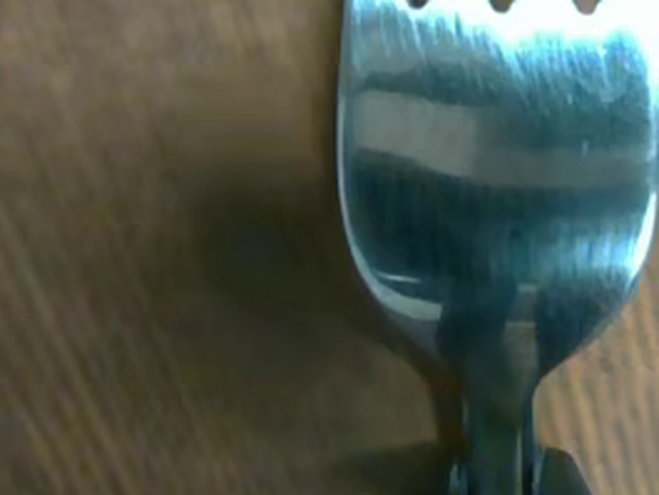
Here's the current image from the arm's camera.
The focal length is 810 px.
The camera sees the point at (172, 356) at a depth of 4.0 inches.
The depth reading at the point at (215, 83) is 3.4 inches.
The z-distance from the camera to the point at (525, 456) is 3.6 inches.
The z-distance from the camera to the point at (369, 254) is 3.2 inches.
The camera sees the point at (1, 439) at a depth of 4.5 inches.
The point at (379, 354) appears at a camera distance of 3.7 inches.
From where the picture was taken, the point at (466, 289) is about 3.2 inches away.
